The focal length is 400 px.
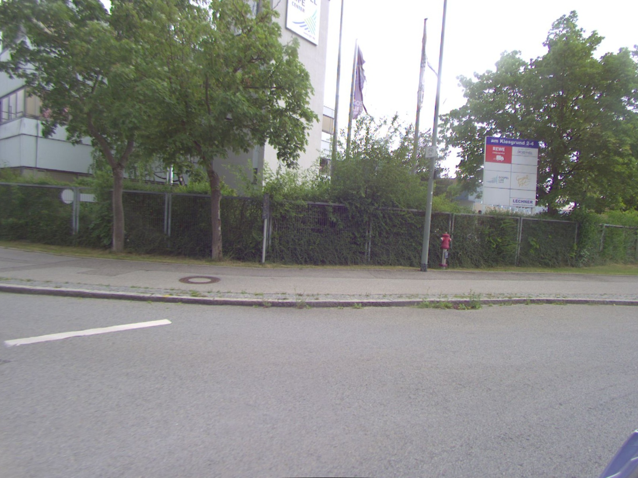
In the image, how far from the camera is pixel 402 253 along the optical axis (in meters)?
11.8

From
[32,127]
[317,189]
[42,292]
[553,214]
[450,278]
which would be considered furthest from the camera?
[32,127]

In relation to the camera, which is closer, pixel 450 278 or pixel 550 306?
pixel 550 306

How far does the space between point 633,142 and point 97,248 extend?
17.4m

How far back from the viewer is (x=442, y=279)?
369 inches

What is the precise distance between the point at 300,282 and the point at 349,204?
377 centimetres

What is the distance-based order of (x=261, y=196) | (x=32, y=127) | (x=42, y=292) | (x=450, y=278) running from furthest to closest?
(x=32, y=127) → (x=261, y=196) → (x=450, y=278) → (x=42, y=292)

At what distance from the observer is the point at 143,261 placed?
377 inches

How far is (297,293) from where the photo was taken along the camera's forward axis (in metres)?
6.99

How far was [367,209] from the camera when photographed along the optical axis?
11.3 meters

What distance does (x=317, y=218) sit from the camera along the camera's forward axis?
11.1 m

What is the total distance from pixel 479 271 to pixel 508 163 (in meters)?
5.39

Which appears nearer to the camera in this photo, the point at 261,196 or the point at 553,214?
the point at 261,196

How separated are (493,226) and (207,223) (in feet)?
29.8

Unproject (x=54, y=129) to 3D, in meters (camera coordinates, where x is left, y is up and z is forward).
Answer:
(5.84, 2.33, 8.88)

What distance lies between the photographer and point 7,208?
12.3 meters

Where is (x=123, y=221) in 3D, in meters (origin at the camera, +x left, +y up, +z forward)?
(5.53, 0.48, 11.38)

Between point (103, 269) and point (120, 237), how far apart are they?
8.14ft

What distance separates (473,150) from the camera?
606 inches

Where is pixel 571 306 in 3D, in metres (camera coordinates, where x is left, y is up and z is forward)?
(-4.91, -1.26, 7.57)

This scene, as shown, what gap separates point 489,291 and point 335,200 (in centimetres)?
476

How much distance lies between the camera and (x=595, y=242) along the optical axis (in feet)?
50.9

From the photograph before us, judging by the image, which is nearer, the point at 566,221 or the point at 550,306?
the point at 550,306
